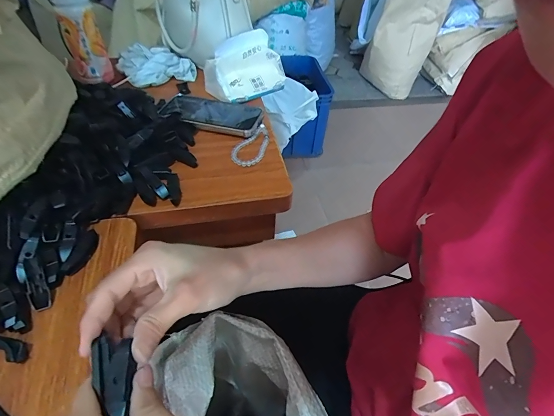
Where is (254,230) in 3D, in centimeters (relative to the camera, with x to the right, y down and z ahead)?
(-3.5, 3.5, 51.0)

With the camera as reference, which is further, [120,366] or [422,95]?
[422,95]

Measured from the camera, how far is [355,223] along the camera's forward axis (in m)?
0.368

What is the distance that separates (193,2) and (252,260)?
513mm

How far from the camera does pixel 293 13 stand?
4.773 ft

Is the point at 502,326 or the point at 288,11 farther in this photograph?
the point at 288,11

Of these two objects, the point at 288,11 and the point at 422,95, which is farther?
the point at 422,95

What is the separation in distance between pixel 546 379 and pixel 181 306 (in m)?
0.203

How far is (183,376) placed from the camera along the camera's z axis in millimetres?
331

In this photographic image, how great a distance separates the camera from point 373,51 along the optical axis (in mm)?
1768

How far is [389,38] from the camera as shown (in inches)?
67.47

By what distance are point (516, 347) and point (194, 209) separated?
0.349 meters

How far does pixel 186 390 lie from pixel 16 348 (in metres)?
0.158

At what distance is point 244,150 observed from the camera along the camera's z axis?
50.1cm

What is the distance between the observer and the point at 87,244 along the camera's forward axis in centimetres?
35.0

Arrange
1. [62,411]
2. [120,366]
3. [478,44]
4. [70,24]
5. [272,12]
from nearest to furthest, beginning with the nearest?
[120,366]
[62,411]
[70,24]
[272,12]
[478,44]

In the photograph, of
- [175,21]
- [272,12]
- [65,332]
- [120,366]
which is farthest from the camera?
[272,12]

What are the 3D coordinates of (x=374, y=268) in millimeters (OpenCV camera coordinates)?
(110, 68, 366)

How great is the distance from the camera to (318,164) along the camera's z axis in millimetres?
1439

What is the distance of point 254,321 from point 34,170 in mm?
287

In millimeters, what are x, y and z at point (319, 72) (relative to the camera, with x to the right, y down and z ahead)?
(197, -623, 1484)

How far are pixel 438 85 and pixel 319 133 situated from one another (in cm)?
101.4

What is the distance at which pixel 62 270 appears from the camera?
326mm
